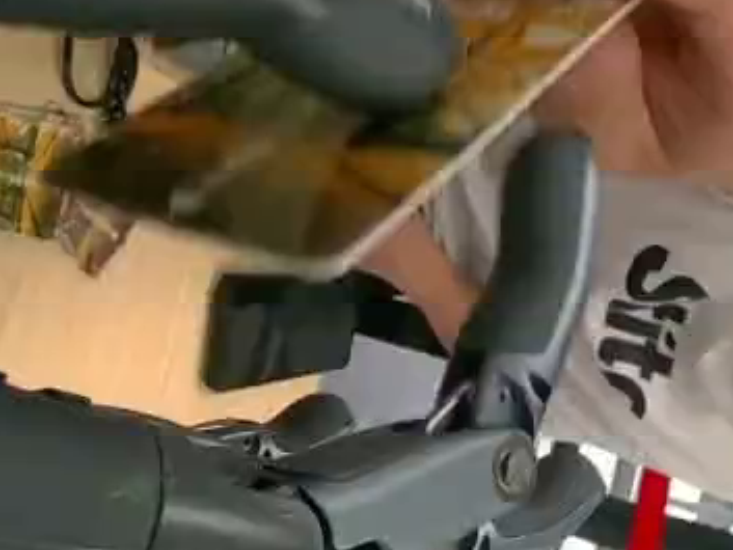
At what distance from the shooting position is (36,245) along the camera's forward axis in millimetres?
462

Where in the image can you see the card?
[362,165]

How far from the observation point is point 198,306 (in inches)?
22.67

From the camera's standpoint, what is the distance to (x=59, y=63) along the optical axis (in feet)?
1.48

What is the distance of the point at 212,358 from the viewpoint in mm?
589

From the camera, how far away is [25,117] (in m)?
0.44

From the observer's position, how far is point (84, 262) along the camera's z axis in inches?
19.21
